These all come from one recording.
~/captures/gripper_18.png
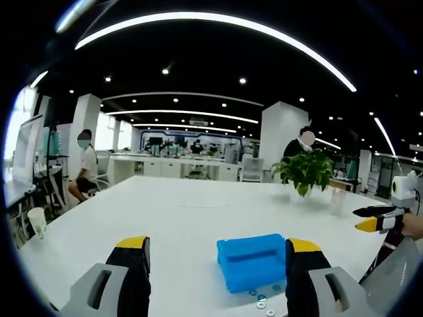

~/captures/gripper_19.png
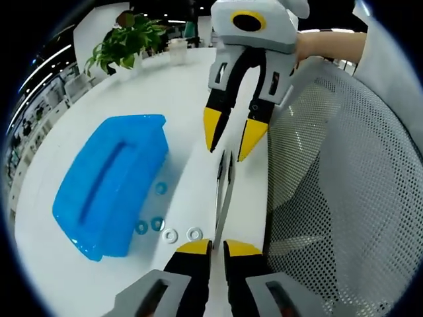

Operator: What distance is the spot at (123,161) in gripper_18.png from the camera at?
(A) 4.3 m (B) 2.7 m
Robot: B
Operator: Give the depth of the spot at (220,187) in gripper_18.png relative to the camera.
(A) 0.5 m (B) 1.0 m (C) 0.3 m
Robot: B
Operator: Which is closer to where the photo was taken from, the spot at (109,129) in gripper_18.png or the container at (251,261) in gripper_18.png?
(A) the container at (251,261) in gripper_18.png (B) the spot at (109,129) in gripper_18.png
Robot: A
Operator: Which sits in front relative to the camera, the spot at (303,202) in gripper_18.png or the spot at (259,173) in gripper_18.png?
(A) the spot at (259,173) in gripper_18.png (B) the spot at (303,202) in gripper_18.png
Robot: B
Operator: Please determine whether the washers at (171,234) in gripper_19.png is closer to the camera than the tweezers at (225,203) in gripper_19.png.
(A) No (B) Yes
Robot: B
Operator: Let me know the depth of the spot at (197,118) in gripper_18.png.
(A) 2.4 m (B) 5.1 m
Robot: B
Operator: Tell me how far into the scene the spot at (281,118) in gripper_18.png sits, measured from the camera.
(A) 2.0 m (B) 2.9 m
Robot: B
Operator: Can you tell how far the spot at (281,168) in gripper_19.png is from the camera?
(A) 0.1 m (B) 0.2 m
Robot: B
